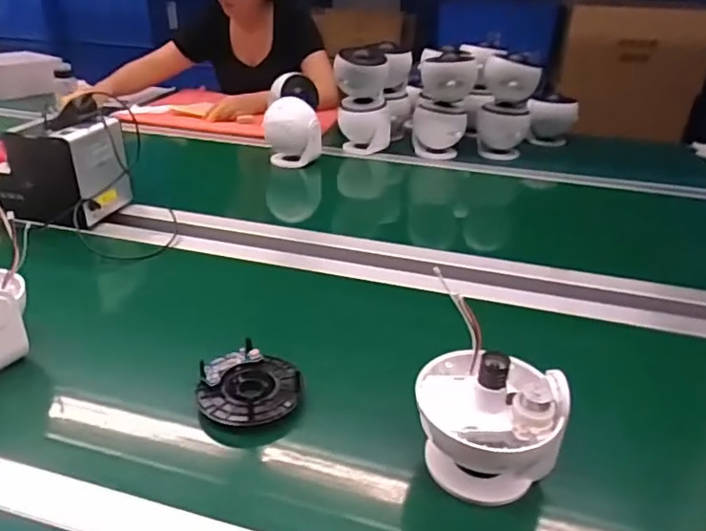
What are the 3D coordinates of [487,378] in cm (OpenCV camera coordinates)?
(10.8, 9.1, 46.2)

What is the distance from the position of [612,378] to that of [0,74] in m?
1.831

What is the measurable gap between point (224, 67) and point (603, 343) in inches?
71.71

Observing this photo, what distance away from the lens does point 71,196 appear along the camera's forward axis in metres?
0.860

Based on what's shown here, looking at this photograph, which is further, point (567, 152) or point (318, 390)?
point (567, 152)

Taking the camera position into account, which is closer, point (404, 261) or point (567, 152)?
point (404, 261)

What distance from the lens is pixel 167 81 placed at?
5.578 ft

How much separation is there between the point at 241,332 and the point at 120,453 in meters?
0.468

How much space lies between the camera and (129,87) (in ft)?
5.338

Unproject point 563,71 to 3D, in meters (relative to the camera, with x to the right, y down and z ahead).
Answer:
(0.923, -0.852, 2.524)

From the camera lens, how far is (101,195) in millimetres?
909

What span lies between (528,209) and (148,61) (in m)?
1.133

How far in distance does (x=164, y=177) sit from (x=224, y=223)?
1.297m

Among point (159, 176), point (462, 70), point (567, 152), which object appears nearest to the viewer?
point (462, 70)

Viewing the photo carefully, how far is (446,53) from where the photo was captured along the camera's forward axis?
1.212 m

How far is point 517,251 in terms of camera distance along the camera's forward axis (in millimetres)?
1539

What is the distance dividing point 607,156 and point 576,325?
0.522 meters

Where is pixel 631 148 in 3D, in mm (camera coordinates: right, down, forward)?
(635, -267, 1314)

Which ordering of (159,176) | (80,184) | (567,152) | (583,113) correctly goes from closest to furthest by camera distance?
(80,184)
(567,152)
(159,176)
(583,113)

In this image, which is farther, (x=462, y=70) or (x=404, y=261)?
(x=462, y=70)

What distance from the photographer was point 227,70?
226.0 cm

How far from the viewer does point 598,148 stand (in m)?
1.343

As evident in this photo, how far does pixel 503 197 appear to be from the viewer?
4.675 ft
